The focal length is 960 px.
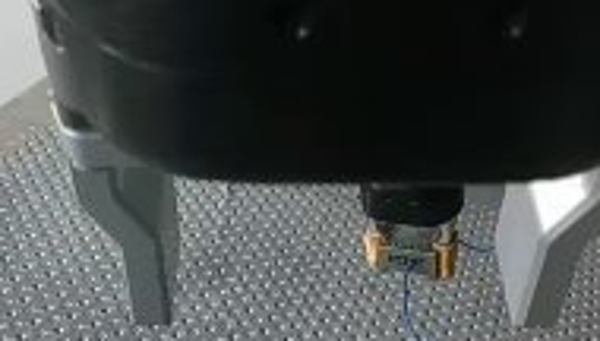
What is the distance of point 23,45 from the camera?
1738 millimetres

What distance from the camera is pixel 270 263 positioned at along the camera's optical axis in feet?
2.777

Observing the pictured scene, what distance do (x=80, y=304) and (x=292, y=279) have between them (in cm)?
18.7

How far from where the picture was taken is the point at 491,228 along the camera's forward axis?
97.6 centimetres

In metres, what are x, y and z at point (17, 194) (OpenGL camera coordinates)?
(-0.255, -0.021, -0.862)

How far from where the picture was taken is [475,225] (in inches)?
38.36

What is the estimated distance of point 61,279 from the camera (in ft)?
2.515

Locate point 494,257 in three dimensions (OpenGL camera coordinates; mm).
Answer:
(187, -84, -926)

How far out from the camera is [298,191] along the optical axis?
967mm

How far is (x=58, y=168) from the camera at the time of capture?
91.7 cm

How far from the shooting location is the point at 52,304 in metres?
0.737

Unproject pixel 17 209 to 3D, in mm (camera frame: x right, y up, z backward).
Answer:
(-250, -35, -841)

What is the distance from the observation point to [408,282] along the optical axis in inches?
33.93
